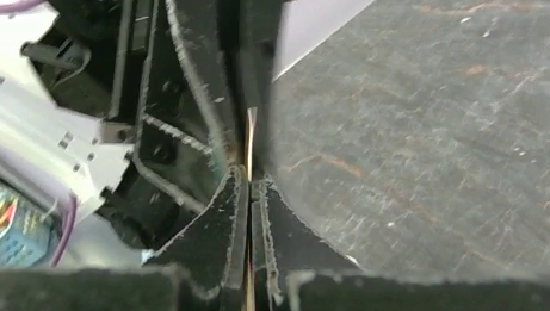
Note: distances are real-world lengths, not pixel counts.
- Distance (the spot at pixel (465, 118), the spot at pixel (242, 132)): 38.9 cm.
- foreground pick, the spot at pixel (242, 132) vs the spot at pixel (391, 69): The spot at pixel (242, 132).
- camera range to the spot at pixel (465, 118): 52.3 cm.
